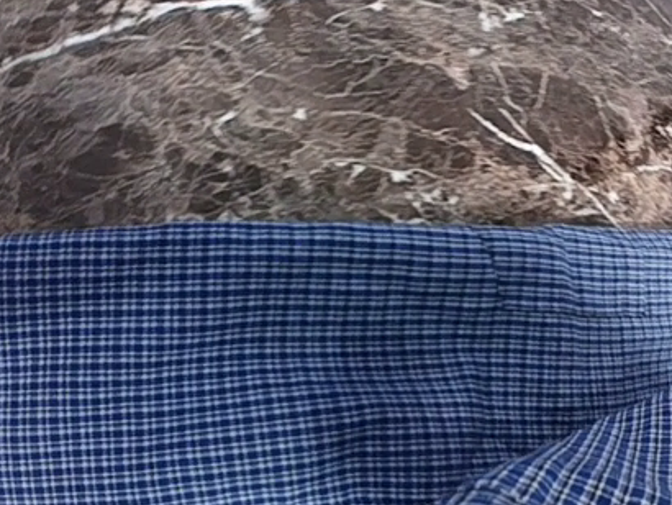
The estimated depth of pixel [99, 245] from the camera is 21.4 centimeters.
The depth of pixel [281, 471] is 22.0 centimeters.
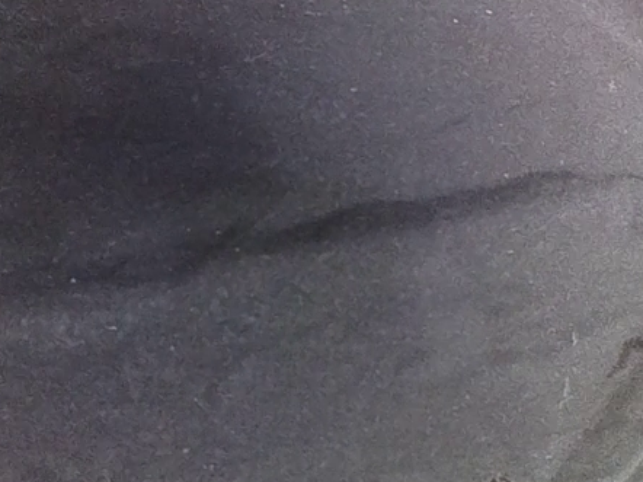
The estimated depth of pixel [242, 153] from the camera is 17.7 centimeters.
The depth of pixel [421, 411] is 19.7 centimeters.
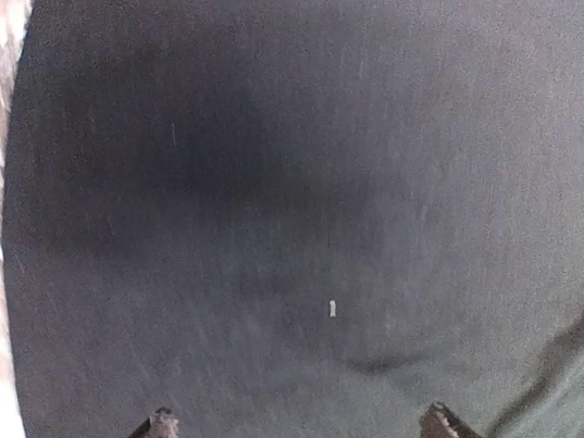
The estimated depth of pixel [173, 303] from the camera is 15.2 centimeters.
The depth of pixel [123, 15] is 13.9 centimeters.
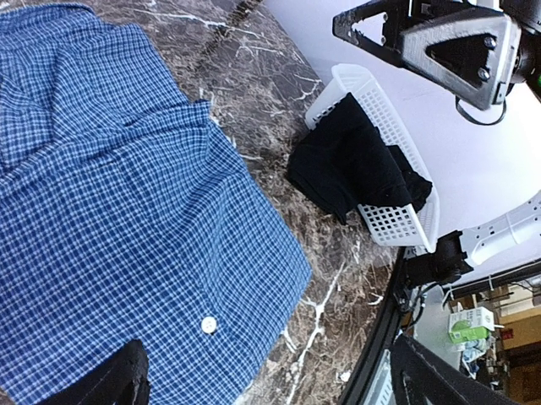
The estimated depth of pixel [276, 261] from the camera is 28.8 centimeters.
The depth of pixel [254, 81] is 43.0 centimeters.
